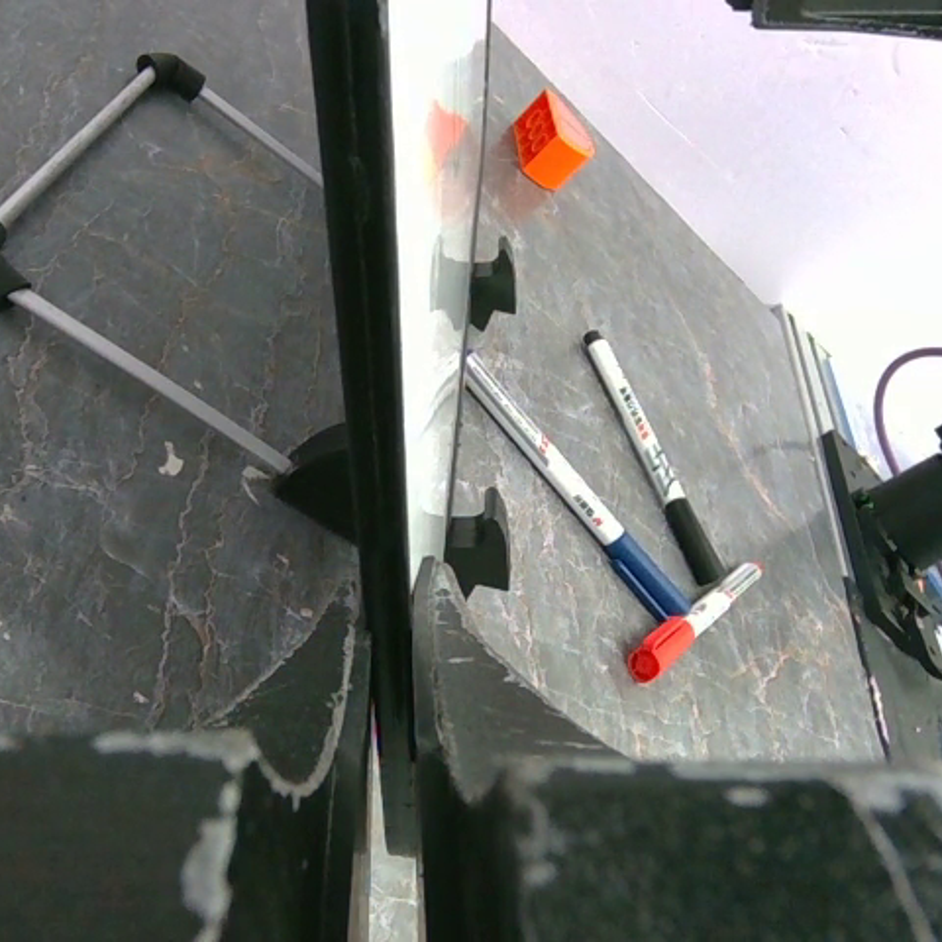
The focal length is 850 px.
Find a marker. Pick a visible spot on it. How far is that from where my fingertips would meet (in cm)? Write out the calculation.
Where the fingertips would meet: pixel (394, 579), depth ≈ 14.9 cm
Marker: pixel (707, 568), depth ≈ 37.9 cm
Ahead = object depth - fingertip depth = 37.9 - 14.9 = 23.0 cm
Right of the fingertips ≈ 13.6 cm
Down from the fingertips ≈ 2.3 cm
Distance = sqrt(ahead^2 + right^2 + down^2) = sqrt(23.0^2 + 13.6^2 + 2.3^2) = 26.8 cm
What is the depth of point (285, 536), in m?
0.231
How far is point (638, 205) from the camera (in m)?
0.667
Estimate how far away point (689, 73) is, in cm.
70.1
